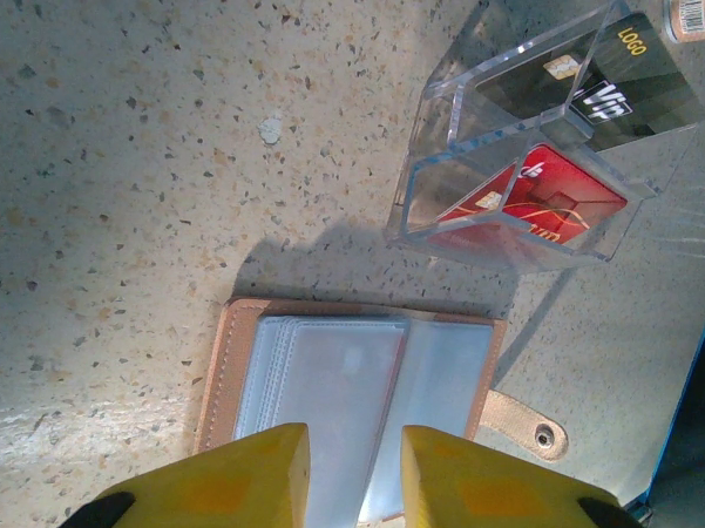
(1) Would lining up on the black credit card at column 634, row 94 mean heading right?
Options: Yes | No
Solution: Yes
(2) Q: Based on the wrist camera image, which vertical direction must the end effector shift to point directly at the black credit card at column 634, row 94?
Options: down | up
Solution: up
(3) remaining fingertip advance to the black credit card at column 634, row 94?
Options: 5.3 centimeters | 2.4 centimeters | 1.1 centimeters | 11.4 centimeters
Solution: 11.4 centimeters
